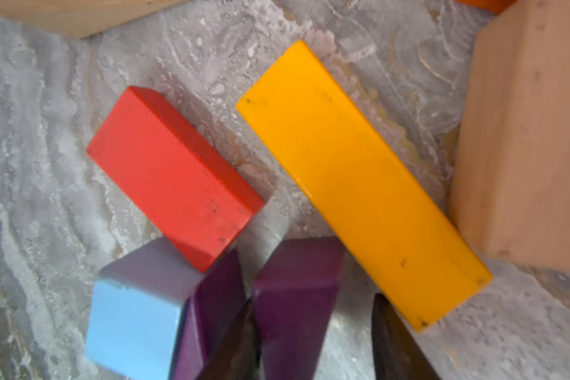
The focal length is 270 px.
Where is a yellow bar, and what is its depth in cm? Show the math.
Pixel: (356, 187)
Edges: (267, 71), (456, 306)
Size in the image = sqrt((456 - 267)**2 + (306 - 71)**2) = 302 px
True size ~ 8.9 cm
Distance = focal length * true size / size in the image = 270 * 8.9 / 302 = 8.0 cm
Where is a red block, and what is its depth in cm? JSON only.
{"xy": [171, 179], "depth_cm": 9.4}
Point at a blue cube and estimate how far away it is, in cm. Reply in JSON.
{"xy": [135, 330], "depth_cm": 8.5}
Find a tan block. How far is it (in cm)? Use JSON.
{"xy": [554, 129], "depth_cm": 6.2}
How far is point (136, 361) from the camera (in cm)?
8.6
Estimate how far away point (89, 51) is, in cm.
11.1
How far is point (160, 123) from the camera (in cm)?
9.2
